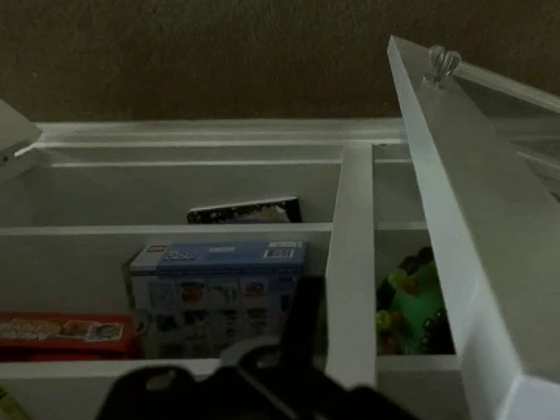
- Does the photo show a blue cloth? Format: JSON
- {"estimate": false}
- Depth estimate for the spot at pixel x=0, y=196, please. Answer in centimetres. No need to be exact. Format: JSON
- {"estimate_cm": 100}
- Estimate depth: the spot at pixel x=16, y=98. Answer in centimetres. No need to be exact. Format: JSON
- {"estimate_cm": 116}
